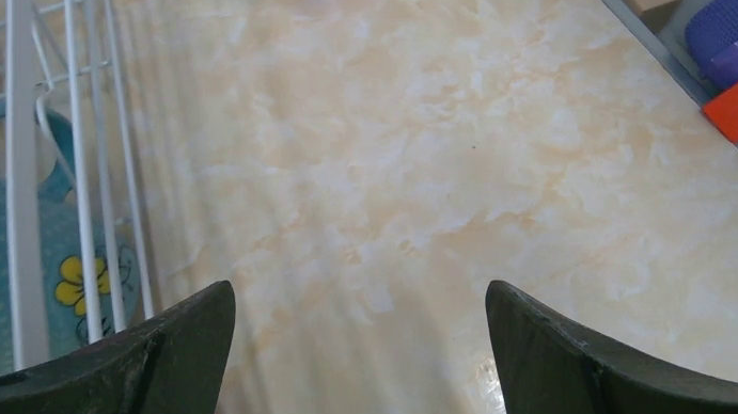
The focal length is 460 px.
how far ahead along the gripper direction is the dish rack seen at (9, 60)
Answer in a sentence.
Only counting the approach direction, the dish rack is forward of the fingertip plane by 6.3cm.
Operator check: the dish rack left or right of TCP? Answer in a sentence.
With the gripper as reference, the dish rack sits to the left.
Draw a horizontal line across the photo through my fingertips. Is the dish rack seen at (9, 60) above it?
Yes.
